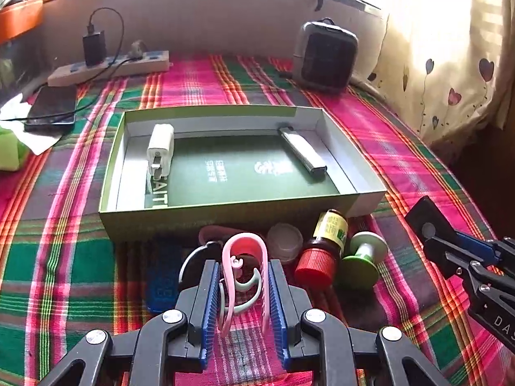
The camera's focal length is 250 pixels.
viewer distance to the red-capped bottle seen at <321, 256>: 0.162 metres
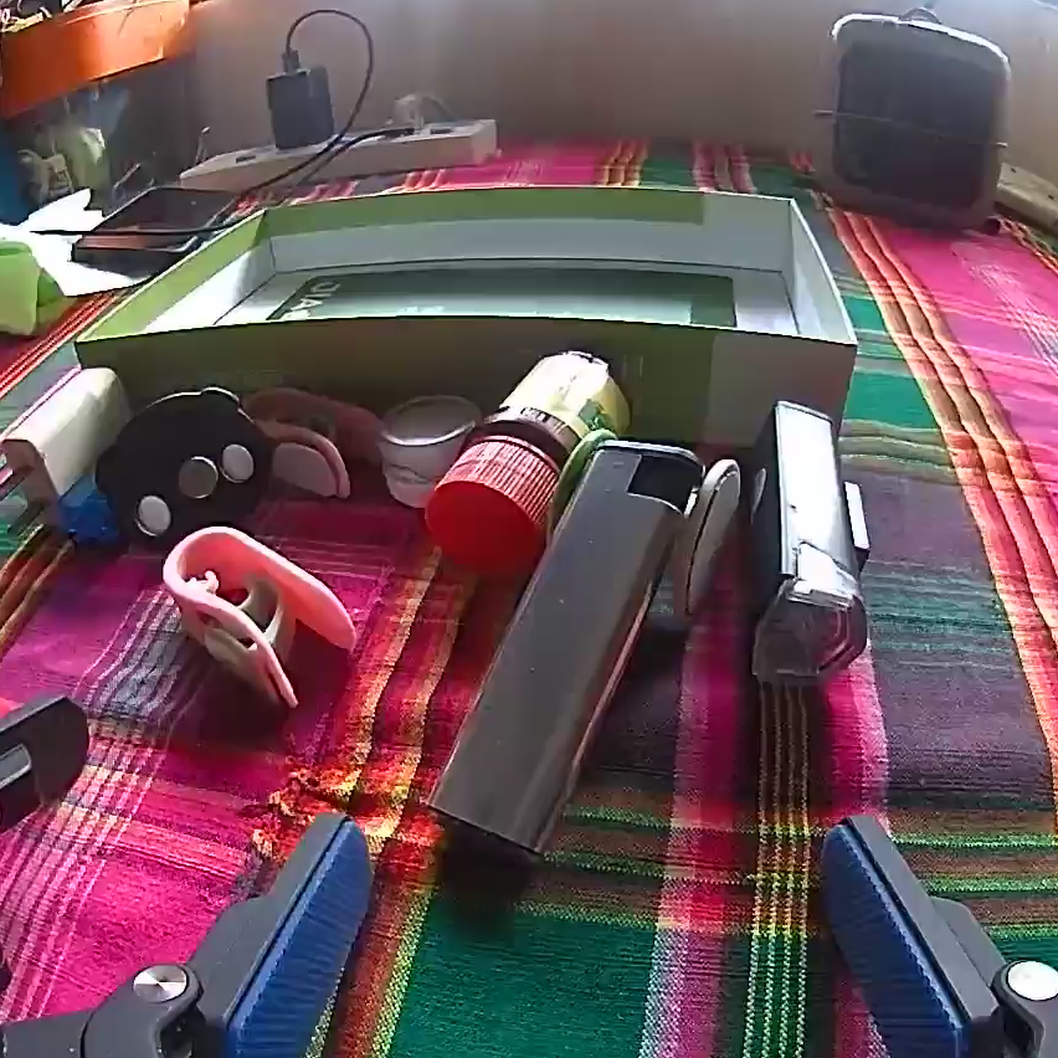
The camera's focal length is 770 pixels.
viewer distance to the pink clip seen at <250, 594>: 0.150 metres
